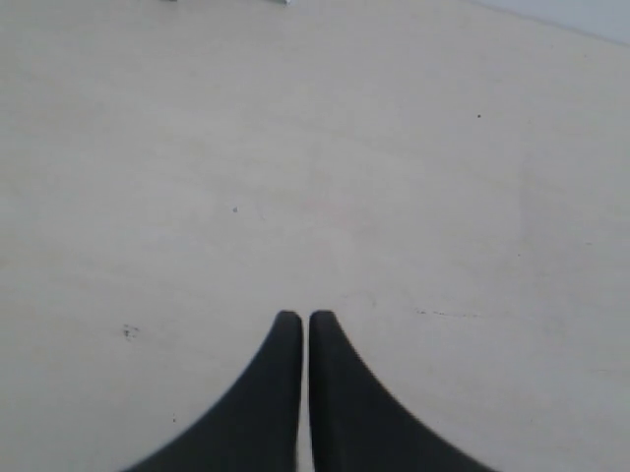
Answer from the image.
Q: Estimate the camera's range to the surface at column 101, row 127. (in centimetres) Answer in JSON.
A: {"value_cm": 44.4}
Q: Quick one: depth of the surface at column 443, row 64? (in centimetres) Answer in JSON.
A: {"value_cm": 52.6}
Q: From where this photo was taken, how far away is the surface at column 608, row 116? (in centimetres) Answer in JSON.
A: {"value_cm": 51.6}
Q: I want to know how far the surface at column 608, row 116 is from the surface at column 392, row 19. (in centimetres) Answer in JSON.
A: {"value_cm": 25.4}
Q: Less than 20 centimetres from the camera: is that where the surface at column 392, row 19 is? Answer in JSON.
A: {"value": false}
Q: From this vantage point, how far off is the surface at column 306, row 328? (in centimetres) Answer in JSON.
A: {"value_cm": 10.4}
